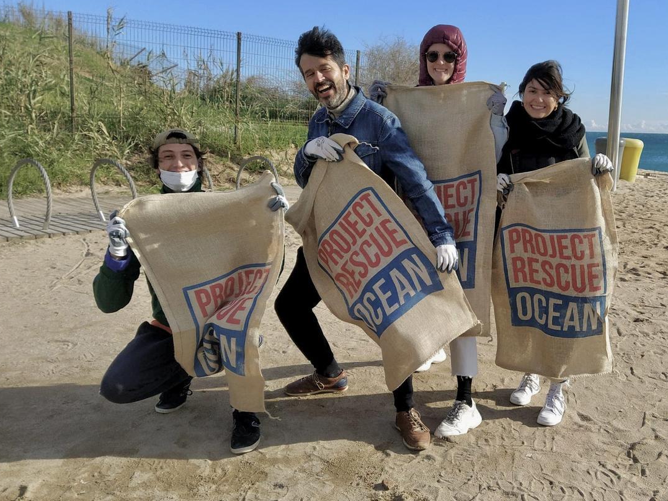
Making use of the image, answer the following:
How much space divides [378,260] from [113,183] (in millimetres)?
9053

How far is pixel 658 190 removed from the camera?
13.1m

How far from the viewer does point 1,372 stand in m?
3.69

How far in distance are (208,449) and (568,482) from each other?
1.62 meters

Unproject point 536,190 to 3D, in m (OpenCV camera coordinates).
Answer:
(1.01, -0.30, 3.02)

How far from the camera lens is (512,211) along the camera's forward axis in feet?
9.94

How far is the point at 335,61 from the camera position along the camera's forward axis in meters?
2.80

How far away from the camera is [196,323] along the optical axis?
2.83m

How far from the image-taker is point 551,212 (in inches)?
118

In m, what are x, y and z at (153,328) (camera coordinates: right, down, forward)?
(-0.90, 0.39, 3.07)

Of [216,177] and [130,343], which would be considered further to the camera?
[216,177]

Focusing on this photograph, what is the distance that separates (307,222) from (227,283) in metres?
0.49

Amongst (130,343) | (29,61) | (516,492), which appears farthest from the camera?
(29,61)

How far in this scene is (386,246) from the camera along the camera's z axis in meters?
2.77

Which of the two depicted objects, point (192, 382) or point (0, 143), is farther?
point (0, 143)

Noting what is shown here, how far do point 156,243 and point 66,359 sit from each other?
1.57m

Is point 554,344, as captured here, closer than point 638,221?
Yes

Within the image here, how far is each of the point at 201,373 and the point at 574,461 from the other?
1761 mm

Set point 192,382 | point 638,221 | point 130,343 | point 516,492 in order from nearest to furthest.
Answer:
1. point 516,492
2. point 130,343
3. point 192,382
4. point 638,221

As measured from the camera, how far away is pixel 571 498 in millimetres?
2484

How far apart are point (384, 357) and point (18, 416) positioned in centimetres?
194

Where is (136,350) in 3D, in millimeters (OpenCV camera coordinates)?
(-959, 483, 2972)

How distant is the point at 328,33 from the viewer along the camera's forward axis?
2.77 meters
